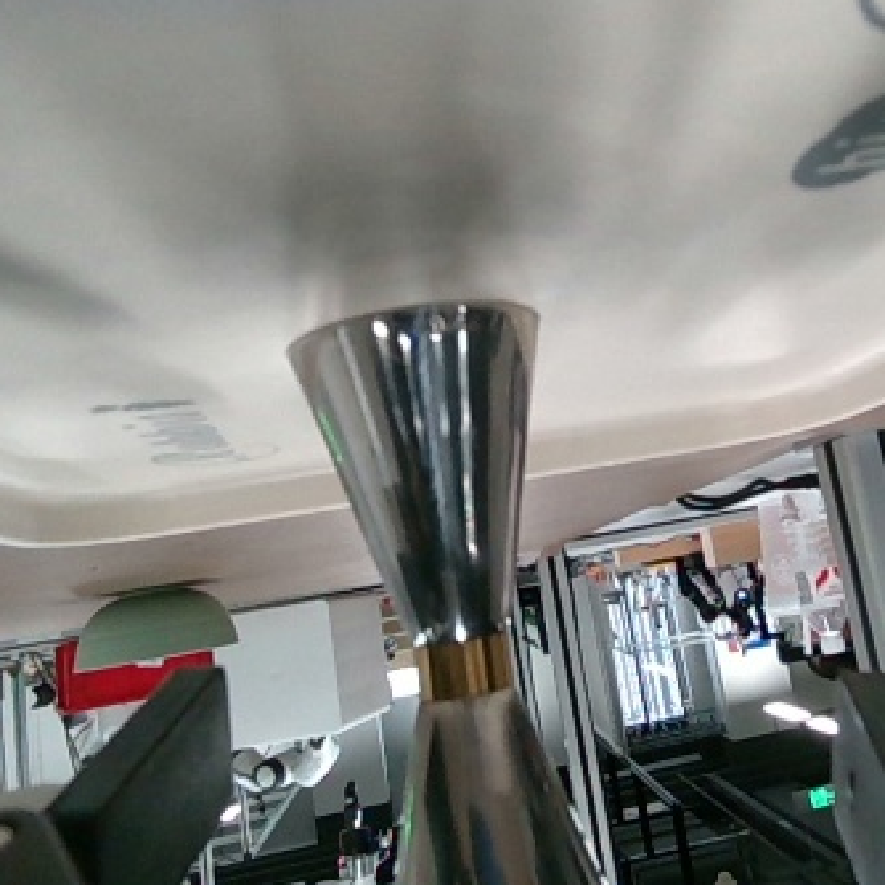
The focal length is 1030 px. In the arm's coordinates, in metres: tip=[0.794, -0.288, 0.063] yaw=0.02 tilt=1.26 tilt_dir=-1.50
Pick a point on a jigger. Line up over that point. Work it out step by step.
Jigger: at (414, 390)
Going straight down, the gripper lands at: (517, 649)
Offset right in the image: about -0.006 m
Offset up in the image: about 0.025 m
Image right, in the arm's axes = (cos(yaw), sin(yaw)) = (cos(0.02), sin(0.02)) = (1.000, 0.020)
Image up, in the arm's axes = (-sin(yaw), cos(yaw)) = (-0.020, 1.000)
Move = offset right * image right + offset up * image up = -0.006 * (1.000, 0.020) + 0.025 * (-0.020, 1.000) = (-0.007, 0.025) m
Target = tip + move = (0.794, -0.288) + (-0.007, 0.025) = (0.787, -0.263) m
Length of the move = sqrt((-0.007)^2 + 0.025^2) = 0.026 m
Lined up already (within 0.02 m)? 0.026 >= 0.02, so no
